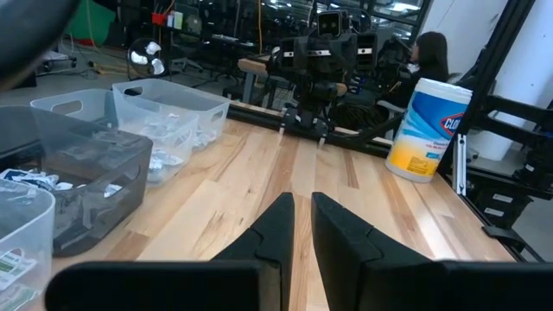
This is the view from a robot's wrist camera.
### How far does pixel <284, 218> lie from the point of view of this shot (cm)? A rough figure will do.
approx. 8 cm

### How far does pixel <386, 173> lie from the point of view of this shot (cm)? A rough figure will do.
approx. 63 cm

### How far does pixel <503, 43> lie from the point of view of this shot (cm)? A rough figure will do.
approx. 58 cm

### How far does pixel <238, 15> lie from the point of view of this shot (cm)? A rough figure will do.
approx. 398 cm

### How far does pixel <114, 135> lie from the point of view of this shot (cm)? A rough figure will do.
approx. 35 cm

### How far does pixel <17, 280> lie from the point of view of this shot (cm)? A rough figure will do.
approx. 20 cm

